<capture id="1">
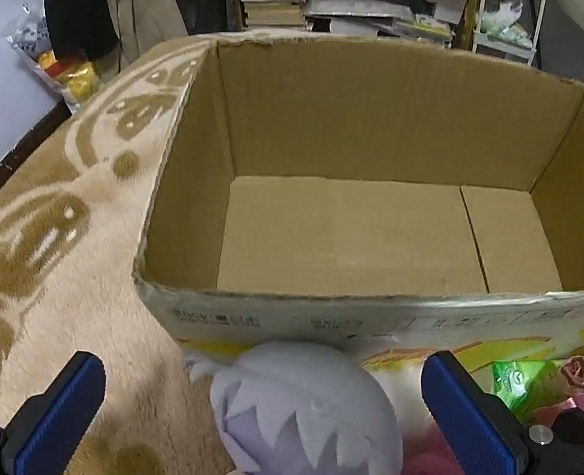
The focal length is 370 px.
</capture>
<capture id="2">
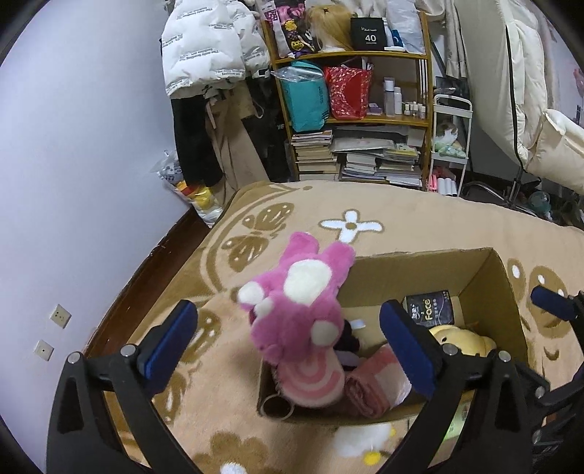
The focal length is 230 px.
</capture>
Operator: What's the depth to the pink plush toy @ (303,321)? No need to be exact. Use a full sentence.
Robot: The distance from the camera to the pink plush toy @ (303,321) is 14 cm.
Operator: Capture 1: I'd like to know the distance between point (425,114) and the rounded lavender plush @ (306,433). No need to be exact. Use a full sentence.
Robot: The vector from point (425,114) to the rounded lavender plush @ (306,433) has a length of 19 cm.
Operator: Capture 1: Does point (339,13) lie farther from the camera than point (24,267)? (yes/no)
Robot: yes
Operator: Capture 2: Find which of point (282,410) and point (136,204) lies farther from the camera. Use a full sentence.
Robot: Of point (282,410) and point (136,204), the one with the larger depth is point (136,204).
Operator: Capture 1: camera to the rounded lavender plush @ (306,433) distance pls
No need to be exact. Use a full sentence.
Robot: The camera sees the rounded lavender plush @ (306,433) at a depth of 8 cm.
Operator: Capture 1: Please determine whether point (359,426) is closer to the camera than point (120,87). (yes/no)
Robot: yes
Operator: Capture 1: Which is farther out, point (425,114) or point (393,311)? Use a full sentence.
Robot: Between point (425,114) and point (393,311), the greater distance from the camera belongs to point (425,114).
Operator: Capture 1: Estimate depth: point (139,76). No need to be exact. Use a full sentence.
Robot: The z-distance from the camera to point (139,76) is 43 cm.
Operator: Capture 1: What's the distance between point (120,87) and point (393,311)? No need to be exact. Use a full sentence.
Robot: The distance separating point (120,87) and point (393,311) is roughly 45 cm.
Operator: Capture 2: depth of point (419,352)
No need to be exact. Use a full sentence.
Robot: The camera sees point (419,352) at a depth of 7 cm.
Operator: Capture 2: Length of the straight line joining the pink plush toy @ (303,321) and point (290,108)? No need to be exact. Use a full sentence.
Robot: In the real scene, the pink plush toy @ (303,321) and point (290,108) are separated by 97 cm, point to point.
